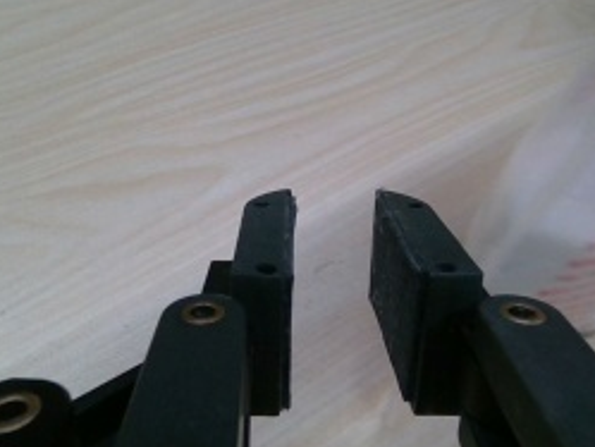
Distance of the spot at pixel 350,388 from the lens? Round it. -> 0.16 m.
Find the depth of the spot at pixel 452,20. Round it. -> 0.31 m.
Of the spot at pixel 309,319 and the spot at pixel 557,84, which lies nearer to the camera? -> The spot at pixel 309,319.
The spot at pixel 589,371: more than 0.1 m from the lens or not? -> No.
Compute the depth difference, the spot at pixel 330,5 minus the spot at pixel 60,68. Round it. -> 0.06 m.
